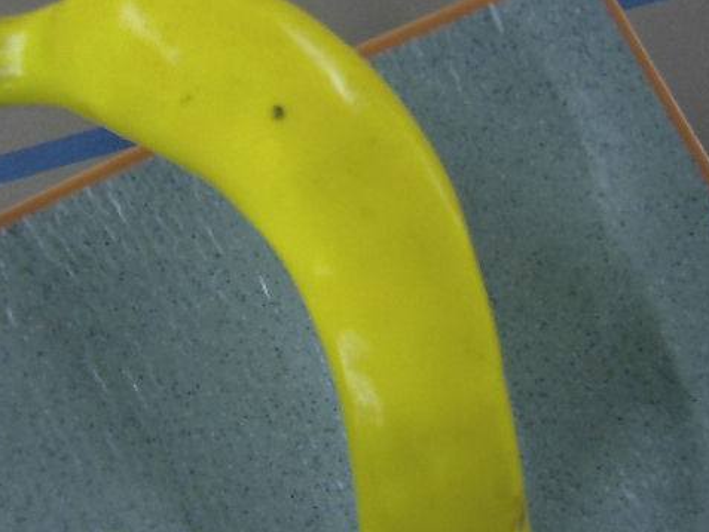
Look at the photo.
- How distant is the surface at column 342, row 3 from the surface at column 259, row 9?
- From the surface at column 259, row 9 to the surface at column 342, row 3 it is 5.9 inches.
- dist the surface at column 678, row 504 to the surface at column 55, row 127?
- The actual distance between the surface at column 678, row 504 and the surface at column 55, row 127 is close to 9.6 inches.
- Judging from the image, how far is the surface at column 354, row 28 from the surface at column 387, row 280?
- The surface at column 387, row 280 lies at a distance from the surface at column 354, row 28 of about 6.7 inches.
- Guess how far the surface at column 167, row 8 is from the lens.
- The depth of the surface at column 167, row 8 is 5.0 inches.
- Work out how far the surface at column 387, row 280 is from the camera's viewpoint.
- Relative to the camera, the surface at column 387, row 280 sits at a depth of 4.8 inches.
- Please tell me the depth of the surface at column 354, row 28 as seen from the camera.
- The distance between the lens and the surface at column 354, row 28 is 10.3 inches.
